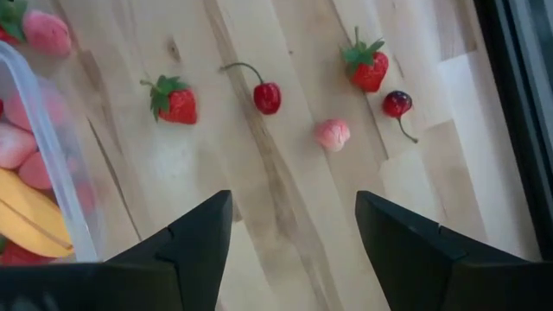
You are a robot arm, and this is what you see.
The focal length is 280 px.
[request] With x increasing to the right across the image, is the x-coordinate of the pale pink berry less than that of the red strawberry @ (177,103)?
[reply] no
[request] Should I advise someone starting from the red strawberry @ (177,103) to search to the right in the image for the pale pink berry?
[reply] yes
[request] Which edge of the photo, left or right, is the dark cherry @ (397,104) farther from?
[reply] left
